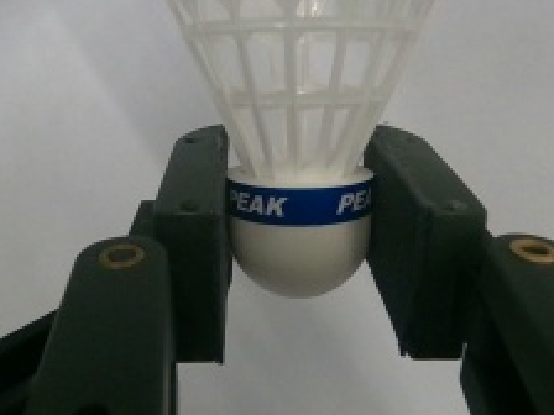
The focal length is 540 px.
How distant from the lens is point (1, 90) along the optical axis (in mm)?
181

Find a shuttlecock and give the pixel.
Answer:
[300,72]

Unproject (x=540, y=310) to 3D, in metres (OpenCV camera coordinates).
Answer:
(0.031, 0.012, 0.065)

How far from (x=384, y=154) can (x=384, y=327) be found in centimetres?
9.4

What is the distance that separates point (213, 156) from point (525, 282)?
0.180ft

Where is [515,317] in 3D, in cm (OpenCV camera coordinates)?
(2.9, 1.3, 6.6)

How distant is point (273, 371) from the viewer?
17.4cm

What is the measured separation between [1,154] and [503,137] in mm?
170

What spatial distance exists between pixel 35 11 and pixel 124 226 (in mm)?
83

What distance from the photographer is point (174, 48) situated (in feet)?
0.599

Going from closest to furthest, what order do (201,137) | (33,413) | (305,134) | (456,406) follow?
(33,413) < (305,134) < (201,137) < (456,406)

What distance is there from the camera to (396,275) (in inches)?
3.49

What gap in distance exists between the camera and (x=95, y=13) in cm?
18.4

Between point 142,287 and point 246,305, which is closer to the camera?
point 142,287

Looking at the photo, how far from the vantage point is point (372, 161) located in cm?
10.0

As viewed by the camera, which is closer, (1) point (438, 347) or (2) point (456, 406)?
(1) point (438, 347)

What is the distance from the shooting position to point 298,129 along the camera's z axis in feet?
0.277

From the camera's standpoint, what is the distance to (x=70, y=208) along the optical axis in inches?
7.00
